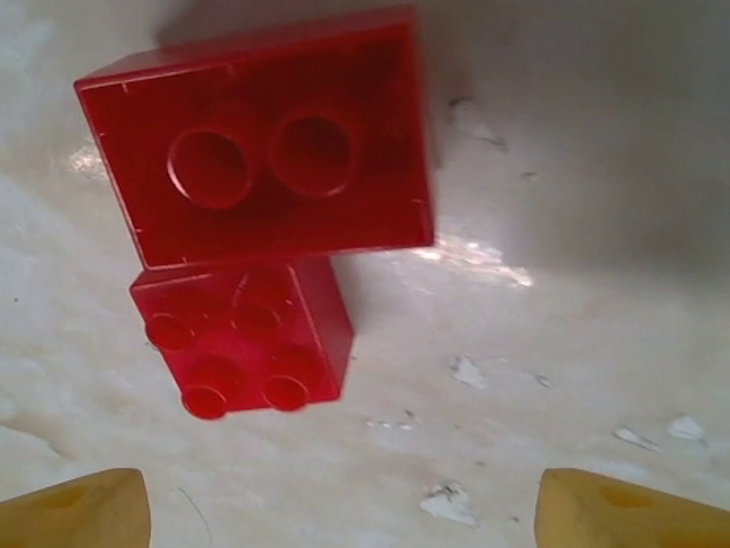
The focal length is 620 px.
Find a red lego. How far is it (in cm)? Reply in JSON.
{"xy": [270, 145], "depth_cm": 8.9}
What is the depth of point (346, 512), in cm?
16.1
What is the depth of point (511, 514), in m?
0.152
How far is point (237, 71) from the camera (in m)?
0.084
